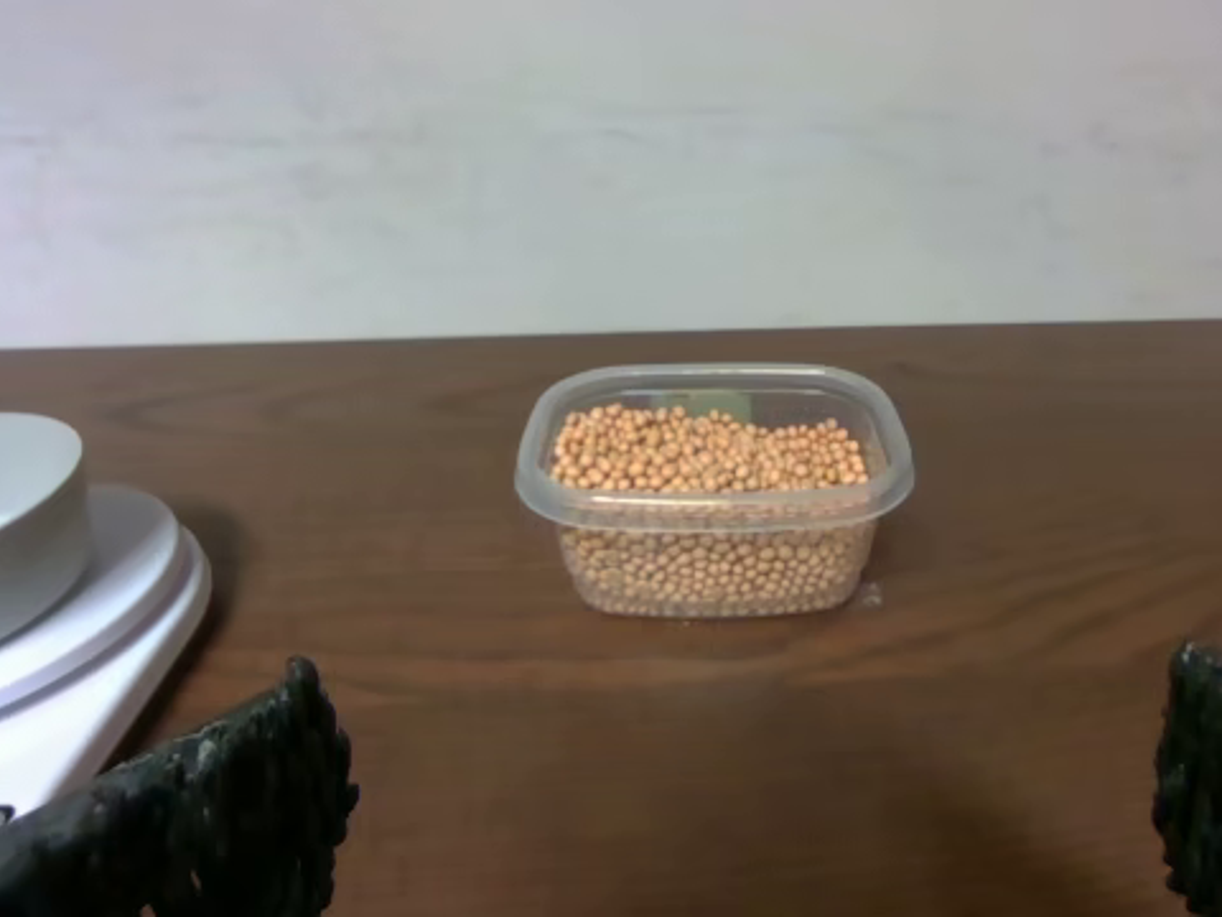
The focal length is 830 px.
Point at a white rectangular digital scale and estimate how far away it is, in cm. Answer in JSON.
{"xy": [39, 701], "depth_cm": 28.1}
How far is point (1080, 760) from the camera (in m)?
0.292
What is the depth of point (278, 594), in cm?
36.9
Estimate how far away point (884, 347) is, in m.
0.593
